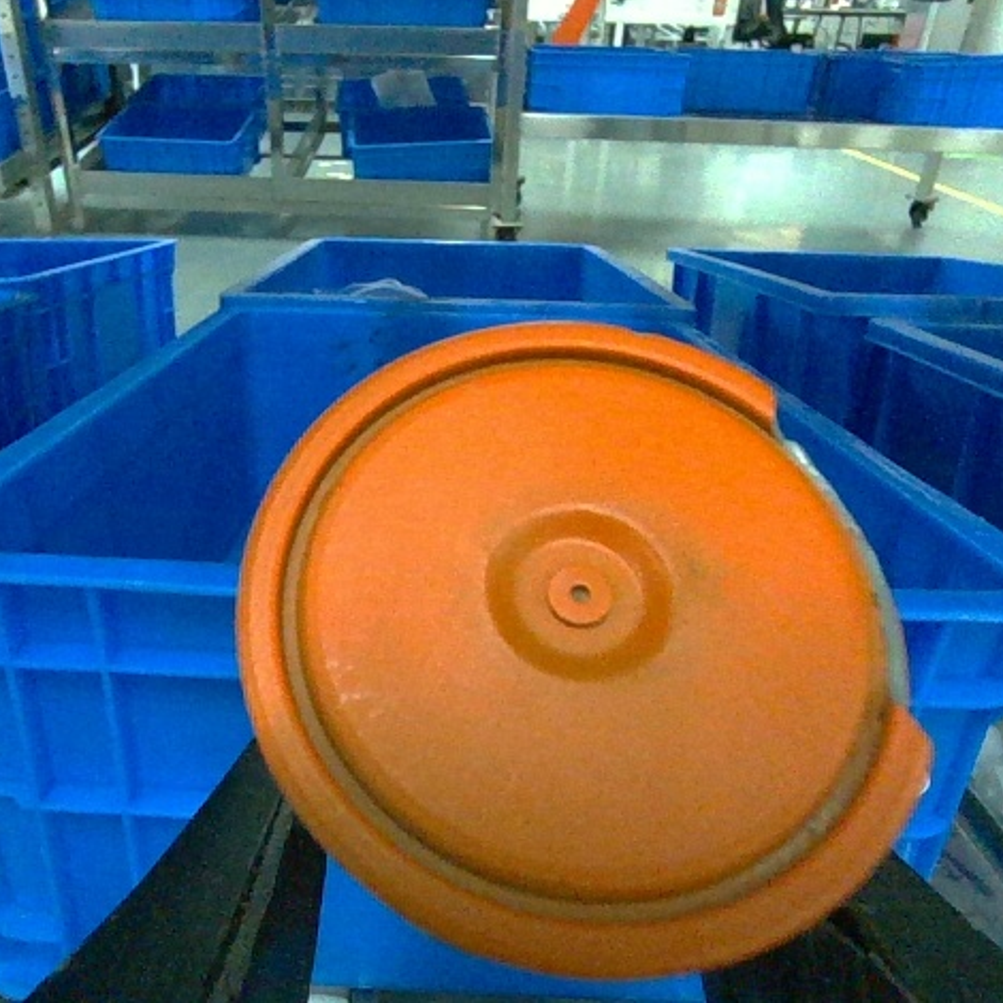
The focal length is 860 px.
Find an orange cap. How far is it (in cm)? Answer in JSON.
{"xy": [572, 641], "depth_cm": 6.4}
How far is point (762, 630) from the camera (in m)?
0.064
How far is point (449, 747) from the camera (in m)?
0.063
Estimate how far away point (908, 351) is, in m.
0.575
